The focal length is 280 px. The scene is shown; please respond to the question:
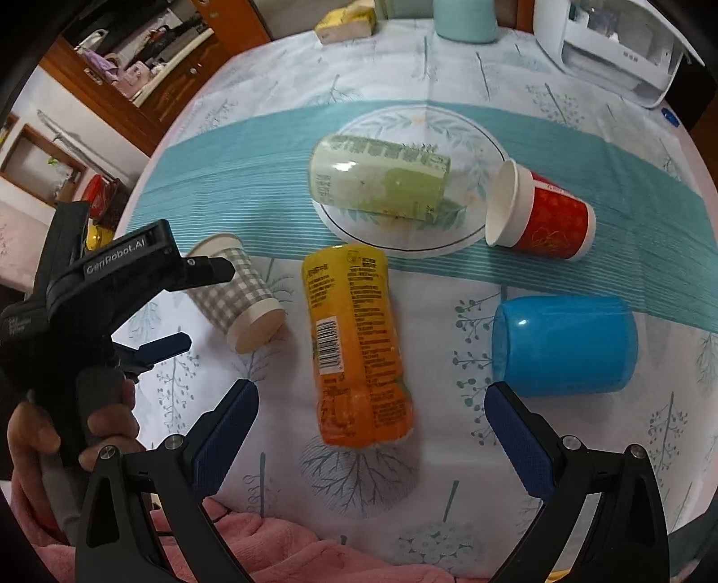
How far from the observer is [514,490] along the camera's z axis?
0.562 feet

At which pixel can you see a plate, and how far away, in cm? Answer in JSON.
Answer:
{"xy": [475, 139], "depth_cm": 24.2}

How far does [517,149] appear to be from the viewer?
23.1 cm

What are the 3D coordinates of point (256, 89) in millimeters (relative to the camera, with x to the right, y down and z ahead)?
(-210, -403, 352)

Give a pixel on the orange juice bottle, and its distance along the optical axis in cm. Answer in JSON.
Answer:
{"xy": [354, 350], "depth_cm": 16.1}

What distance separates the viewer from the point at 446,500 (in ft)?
0.598

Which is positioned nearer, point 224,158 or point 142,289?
point 142,289

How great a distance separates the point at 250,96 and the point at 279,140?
0.645 feet

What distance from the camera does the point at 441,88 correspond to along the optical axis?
0.879ft

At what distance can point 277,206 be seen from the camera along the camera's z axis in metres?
0.271

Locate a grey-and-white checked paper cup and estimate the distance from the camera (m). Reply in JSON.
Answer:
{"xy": [236, 292], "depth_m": 0.193}

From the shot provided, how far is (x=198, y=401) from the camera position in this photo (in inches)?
9.63

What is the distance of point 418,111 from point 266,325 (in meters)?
0.291

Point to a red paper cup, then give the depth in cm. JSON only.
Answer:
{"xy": [538, 215], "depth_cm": 15.7}

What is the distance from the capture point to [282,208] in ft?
0.881

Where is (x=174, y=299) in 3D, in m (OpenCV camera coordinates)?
(-0.243, -0.012, 0.278)

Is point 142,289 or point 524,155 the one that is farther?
point 524,155

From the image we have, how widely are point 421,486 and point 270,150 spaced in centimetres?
40.4

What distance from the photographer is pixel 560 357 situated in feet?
0.460

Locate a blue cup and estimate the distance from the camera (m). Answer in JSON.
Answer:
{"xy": [565, 345], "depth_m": 0.139}

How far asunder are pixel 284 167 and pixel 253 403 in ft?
0.900

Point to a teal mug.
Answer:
(464, 19)

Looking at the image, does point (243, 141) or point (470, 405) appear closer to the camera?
point (470, 405)
